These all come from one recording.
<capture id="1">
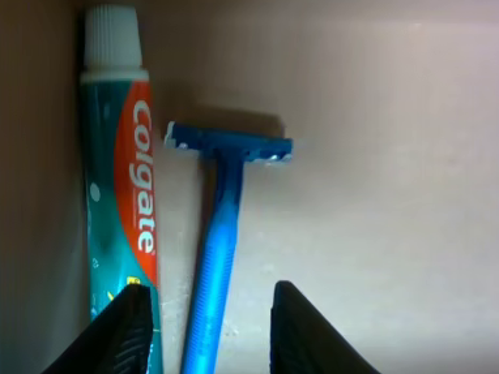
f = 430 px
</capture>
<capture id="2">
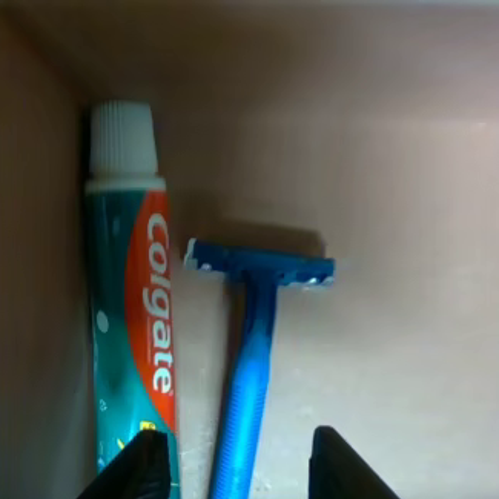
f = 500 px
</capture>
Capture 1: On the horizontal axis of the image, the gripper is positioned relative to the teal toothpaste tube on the right.
